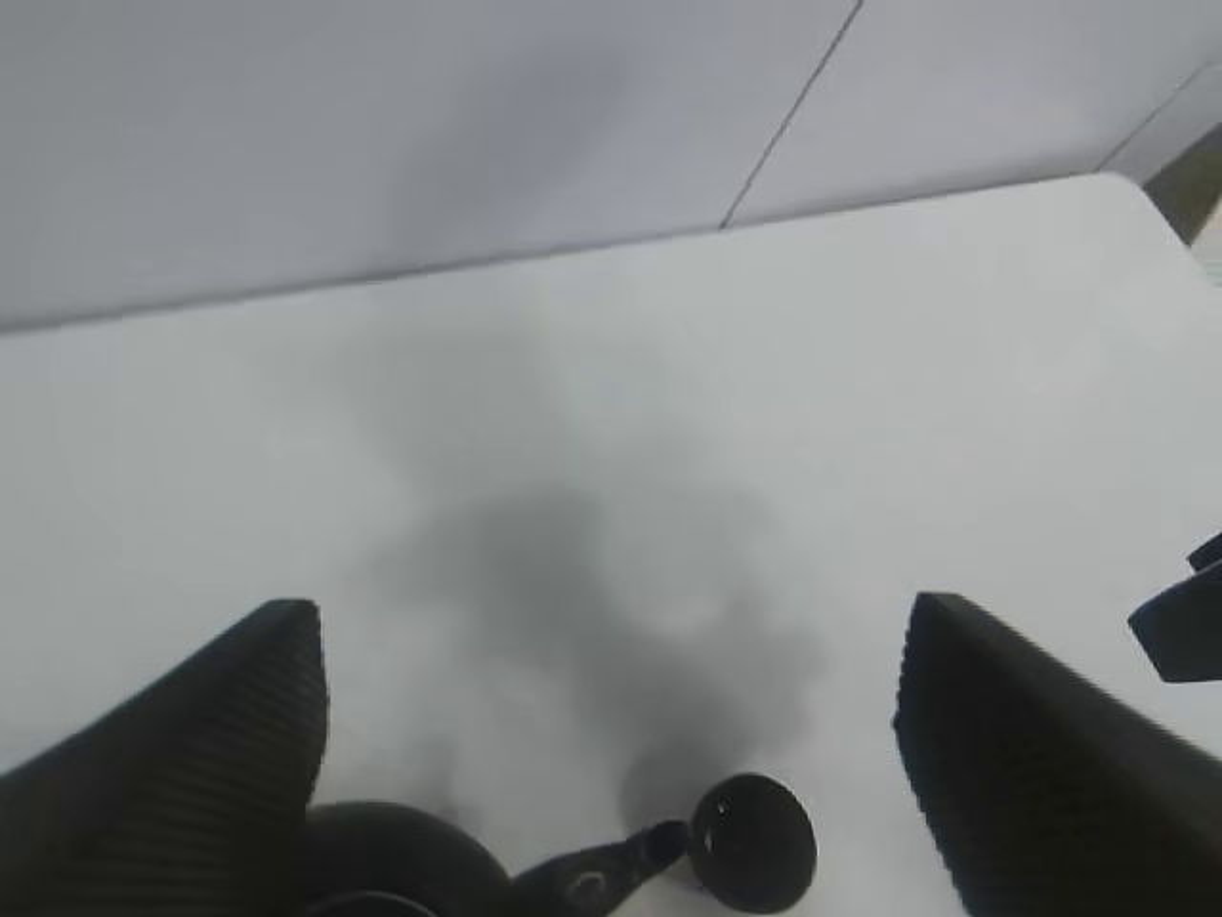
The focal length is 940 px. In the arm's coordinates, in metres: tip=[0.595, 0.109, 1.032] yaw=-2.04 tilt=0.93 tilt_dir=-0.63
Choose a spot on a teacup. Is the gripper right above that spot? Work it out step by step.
Teacup: at (755, 841)
Going straight down, the gripper lands at: (446, 871)
Offset right in the picture ≈ 0.133 m
Offset up in the picture ≈ 0.020 m
Picture right, in the arm's axes = (cos(yaw), sin(yaw)) = (cos(-2.04), sin(-2.04)) = (-0.452, -0.892)
Picture up, in the arm's axes = (-sin(yaw), cos(yaw)) = (0.892, -0.452)
Move = offset right * picture right + offset up * picture up = 0.133 * (-0.452, -0.892) + 0.020 * (0.892, -0.452) = (-0.042, -0.128) m
Goal = tip + move = (0.595, 0.109) + (-0.042, -0.128) = (0.553, -0.019) m
Distance to move = sqrt((-0.042)^2 + (-0.128)^2) = 0.135 m
Lined up (within 0.02 m)? 0.135 >= 0.02, so no
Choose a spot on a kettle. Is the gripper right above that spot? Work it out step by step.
Kettle: at (382, 860)
Going straight down, the gripper lands at: (446, 871)
Offset right in the picture ≈ -0.020 m
Offset up in the picture ≈ 0.002 m
Picture right, in the arm's axes = (cos(yaw), sin(yaw)) = (cos(-2.04), sin(-2.04)) = (-0.452, -0.892)
Picture up, in the arm's axes = (-sin(yaw), cos(yaw)) = (0.892, -0.452)
Move = offset right * picture right + offset up * picture up = -0.020 * (-0.452, -0.892) + 0.002 * (0.892, -0.452) = (0.011, 0.017) m
Goal = tip + move = (0.595, 0.109) + (0.011, 0.017) = (0.606, 0.126) m
Distance to move = sqrt(0.011^2 + 0.017^2) = 0.02025 m
Lined up (within 0.02 m)? 0.02025 >= 0.02, so no
